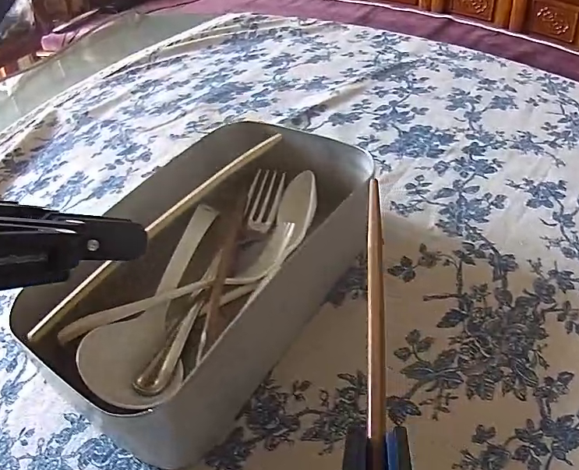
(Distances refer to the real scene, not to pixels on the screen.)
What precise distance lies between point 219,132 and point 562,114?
0.35m

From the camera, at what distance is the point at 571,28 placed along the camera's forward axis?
96.6cm

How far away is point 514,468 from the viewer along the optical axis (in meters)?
0.18

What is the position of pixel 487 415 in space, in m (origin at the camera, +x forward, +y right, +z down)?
(0.204, 0.094, 0.085)

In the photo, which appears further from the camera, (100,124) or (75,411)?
(100,124)

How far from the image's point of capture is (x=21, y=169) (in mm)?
454

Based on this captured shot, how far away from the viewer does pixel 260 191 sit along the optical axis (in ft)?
1.09

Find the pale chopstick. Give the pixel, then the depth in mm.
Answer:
(188,200), 308 mm

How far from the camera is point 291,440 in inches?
8.14

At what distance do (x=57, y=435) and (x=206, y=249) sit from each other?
0.460 ft

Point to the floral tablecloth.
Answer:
[534,236]

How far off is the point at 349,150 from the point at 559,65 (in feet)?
2.69

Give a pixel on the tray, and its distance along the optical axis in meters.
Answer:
[212,390], 0.192 meters

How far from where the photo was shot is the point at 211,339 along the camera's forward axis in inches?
9.67

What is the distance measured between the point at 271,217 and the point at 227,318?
0.294ft

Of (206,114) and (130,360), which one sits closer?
(130,360)

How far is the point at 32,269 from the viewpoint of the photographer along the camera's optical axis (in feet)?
0.47

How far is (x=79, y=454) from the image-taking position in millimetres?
211

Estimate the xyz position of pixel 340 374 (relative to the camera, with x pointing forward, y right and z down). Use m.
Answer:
(0.232, 0.025, 0.069)
